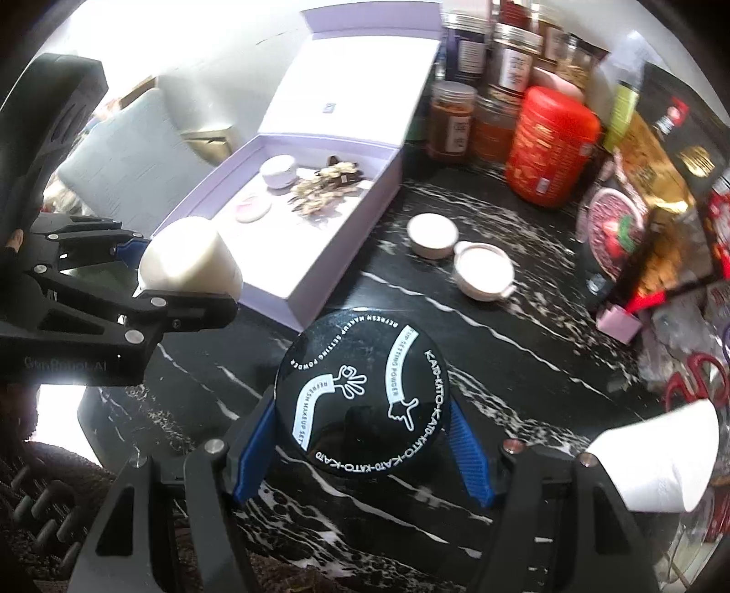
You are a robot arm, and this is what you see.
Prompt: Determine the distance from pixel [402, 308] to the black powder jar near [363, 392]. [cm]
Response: 16.4 centimetres

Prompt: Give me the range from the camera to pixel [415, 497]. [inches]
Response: 7.2 inches

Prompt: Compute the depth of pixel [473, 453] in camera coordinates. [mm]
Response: 76 millimetres

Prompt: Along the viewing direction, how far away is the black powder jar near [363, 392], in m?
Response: 0.100 metres

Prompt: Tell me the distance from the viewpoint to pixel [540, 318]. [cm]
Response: 24.0 centimetres

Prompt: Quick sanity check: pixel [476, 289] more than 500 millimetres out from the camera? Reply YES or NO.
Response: NO

